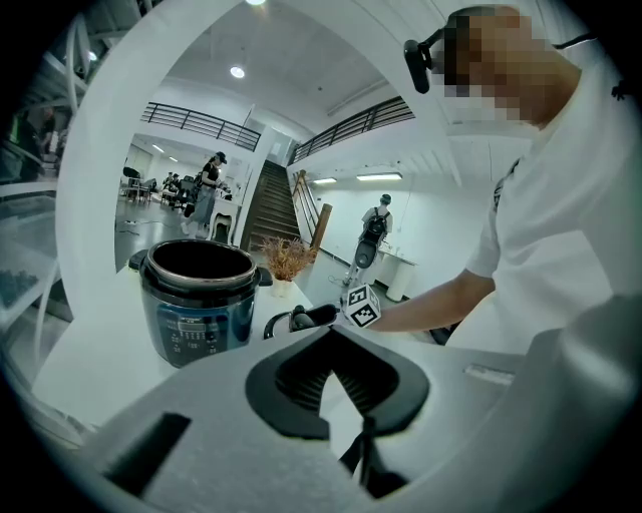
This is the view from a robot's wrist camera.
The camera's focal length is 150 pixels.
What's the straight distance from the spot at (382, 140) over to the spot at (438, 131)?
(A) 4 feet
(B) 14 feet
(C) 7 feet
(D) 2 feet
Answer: A
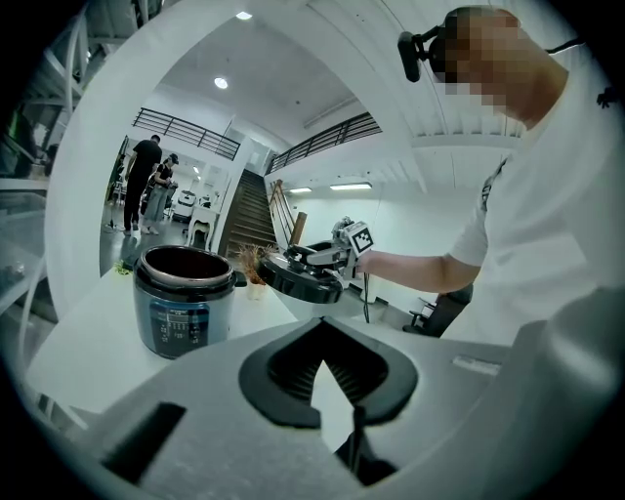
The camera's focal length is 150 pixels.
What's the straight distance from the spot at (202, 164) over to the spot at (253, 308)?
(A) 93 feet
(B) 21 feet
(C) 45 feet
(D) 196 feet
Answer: B
